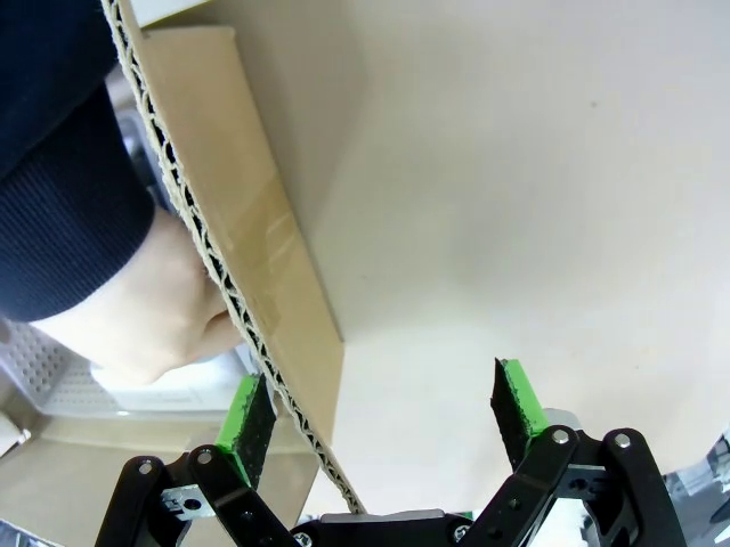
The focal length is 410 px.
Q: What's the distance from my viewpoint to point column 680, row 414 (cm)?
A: 36.4 cm.
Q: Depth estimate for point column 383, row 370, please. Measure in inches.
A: 13.4 in.
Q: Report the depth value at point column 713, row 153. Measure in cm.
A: 21.2 cm.
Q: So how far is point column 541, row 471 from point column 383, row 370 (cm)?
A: 26.1 cm.
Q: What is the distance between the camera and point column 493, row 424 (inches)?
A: 14.8 in.
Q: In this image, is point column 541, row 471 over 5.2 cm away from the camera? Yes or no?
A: Yes.
